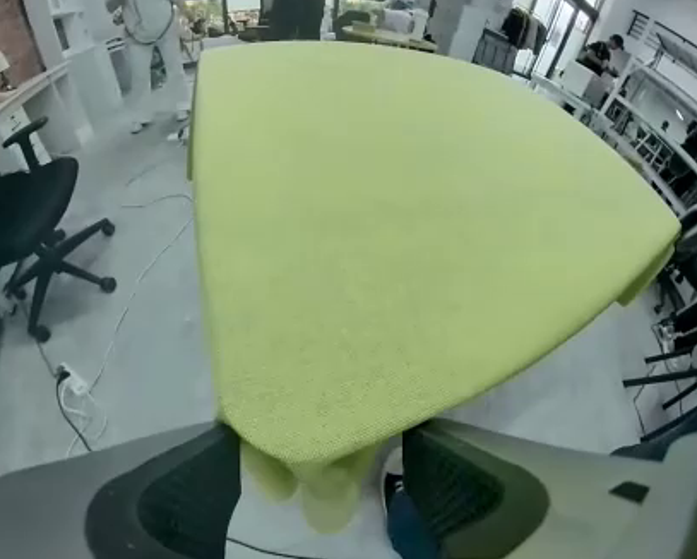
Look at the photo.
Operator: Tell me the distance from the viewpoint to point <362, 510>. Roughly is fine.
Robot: About 93 centimeters.
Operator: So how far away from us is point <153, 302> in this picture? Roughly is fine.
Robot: About 136 centimeters.
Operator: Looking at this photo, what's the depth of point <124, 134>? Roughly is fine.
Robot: About 243 centimeters.
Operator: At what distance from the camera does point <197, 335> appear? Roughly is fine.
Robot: About 131 centimeters.
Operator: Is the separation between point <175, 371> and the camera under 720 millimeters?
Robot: No.
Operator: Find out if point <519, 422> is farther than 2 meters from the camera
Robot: No.
